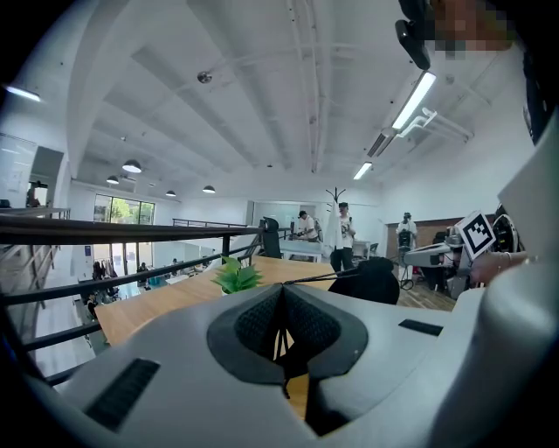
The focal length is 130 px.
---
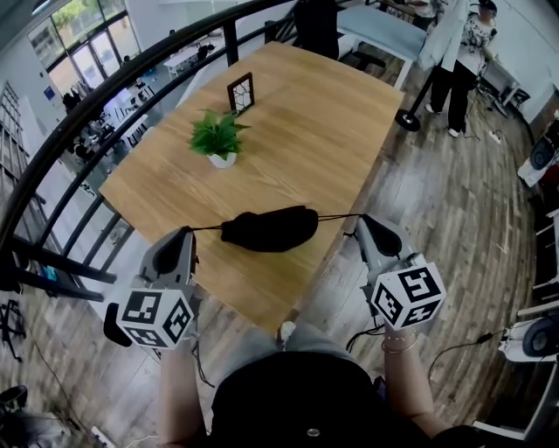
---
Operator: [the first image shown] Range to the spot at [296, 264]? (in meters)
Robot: 1.08
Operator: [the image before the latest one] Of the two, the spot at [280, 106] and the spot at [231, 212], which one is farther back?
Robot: spot at [231, 212]
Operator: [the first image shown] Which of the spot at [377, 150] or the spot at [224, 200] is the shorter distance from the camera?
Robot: spot at [377, 150]
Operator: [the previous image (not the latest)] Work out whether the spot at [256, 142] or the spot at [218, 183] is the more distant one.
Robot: spot at [218, 183]
